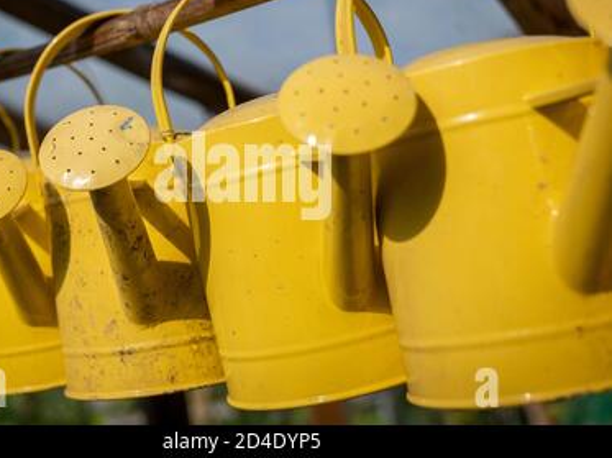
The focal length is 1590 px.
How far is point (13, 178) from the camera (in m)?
1.415
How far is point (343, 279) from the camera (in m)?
1.245
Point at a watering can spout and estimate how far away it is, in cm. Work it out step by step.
Position in the image: (109, 192)
Edge pixels: (84, 109), (150, 322)
Apparent span = sqrt((150 - 84)^2 + (322 - 109)^2) = 223 px
Actual span ≈ 18.4 cm
Depth = focal length * actual span / apparent span = 1590 * 18.4 / 223 = 131.2 cm
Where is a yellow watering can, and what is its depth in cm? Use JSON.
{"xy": [279, 251], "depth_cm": 128.4}
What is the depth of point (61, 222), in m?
1.453
